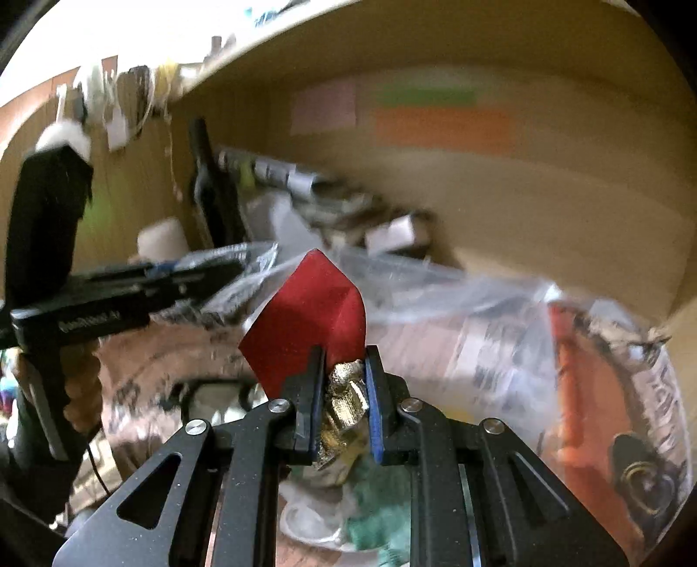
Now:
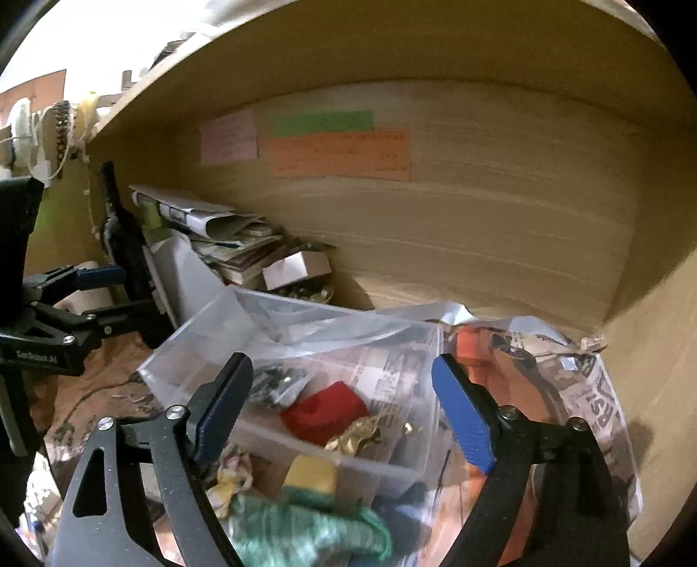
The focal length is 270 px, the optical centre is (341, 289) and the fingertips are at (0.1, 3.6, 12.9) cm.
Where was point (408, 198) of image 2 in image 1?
[508, 175]
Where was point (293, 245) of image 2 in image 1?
[396, 212]
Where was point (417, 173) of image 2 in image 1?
[517, 151]
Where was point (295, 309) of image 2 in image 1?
[400, 273]
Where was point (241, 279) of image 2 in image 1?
[344, 241]
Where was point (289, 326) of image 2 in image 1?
[392, 291]
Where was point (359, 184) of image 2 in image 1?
[461, 158]
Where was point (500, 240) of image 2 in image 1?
[586, 222]
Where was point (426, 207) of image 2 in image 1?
[524, 184]
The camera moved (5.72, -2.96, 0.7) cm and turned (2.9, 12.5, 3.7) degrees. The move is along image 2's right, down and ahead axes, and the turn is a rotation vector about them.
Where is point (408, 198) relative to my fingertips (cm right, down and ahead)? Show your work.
Match in image 1: (508, 175)
Lens distortion: too large to triangulate
Depth by eye ≈ 31.4 cm
Right of the camera ≈ 8.2 cm
Down from the camera ≈ -11.2 cm
From the fingertips = (right, down, depth) - fingertips = (8.2, -11.2, 31.4) - (0.1, 3.6, 12.9) = (8.1, -14.8, 18.5) cm
Would the fingertips close on that exact spot? no
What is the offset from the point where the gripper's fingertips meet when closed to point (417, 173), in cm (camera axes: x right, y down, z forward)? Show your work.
Match in image 1: (517, 151)
Lens distortion: too large to triangulate
Depth by eye ≈ 29.3 cm
Right of the camera ≈ 9.0 cm
Down from the camera ≈ -13.8 cm
From the fingertips = (right, down, depth) - fingertips = (9.0, -13.8, 29.3) - (0.1, 3.6, 12.9) = (8.9, -17.4, 16.4) cm
Would the fingertips close on that exact spot? no
